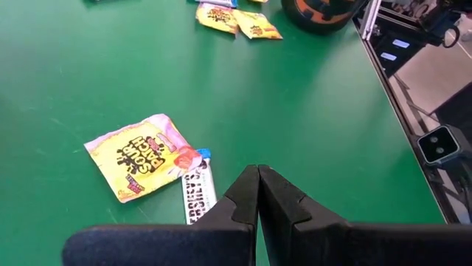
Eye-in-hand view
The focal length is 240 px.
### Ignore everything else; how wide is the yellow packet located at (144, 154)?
3.0 in

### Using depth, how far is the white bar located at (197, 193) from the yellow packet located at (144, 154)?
2.4 in

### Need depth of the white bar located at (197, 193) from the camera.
8.4 in

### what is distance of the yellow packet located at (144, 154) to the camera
8.5 in

